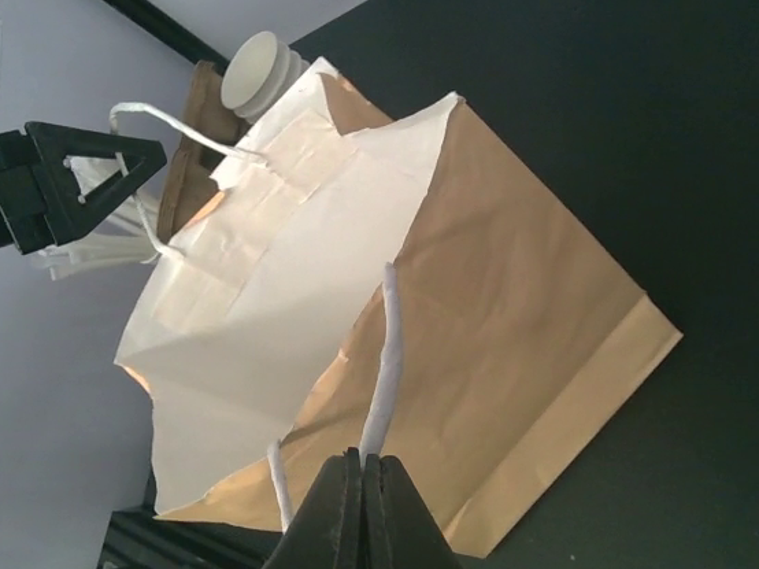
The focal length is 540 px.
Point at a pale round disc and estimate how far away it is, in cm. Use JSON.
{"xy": [256, 74], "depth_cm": 53.5}
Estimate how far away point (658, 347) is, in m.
0.35
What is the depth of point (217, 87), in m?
0.58
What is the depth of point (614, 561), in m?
0.34
